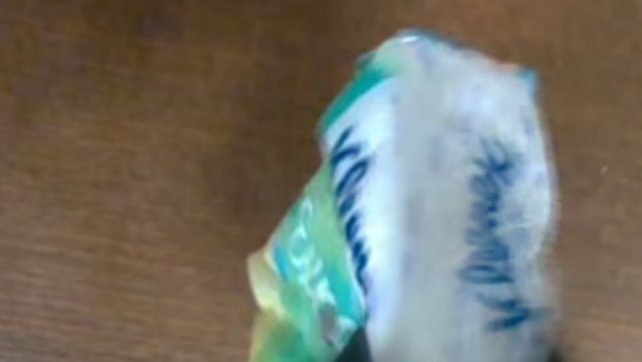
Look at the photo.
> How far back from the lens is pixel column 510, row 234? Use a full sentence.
The z-distance from the camera to pixel column 510, row 234 is 90 mm.
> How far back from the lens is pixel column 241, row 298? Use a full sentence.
The z-distance from the camera to pixel column 241, row 298 is 176 mm.
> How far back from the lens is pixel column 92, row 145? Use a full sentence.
The z-distance from the camera to pixel column 92, row 145 is 181 mm.
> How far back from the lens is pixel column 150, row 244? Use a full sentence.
The z-distance from the camera to pixel column 150, row 244 is 180 mm.
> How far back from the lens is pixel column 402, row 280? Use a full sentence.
The z-distance from the camera to pixel column 402, row 280 is 86 mm.
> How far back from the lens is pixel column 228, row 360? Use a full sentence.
The z-distance from the camera to pixel column 228, row 360 is 178 mm.
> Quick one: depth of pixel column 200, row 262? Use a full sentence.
Looking through the camera, pixel column 200, row 262 is about 177 mm away.
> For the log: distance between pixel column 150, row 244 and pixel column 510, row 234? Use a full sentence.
Taking depth into account, pixel column 150, row 244 and pixel column 510, row 234 are 109 mm apart.
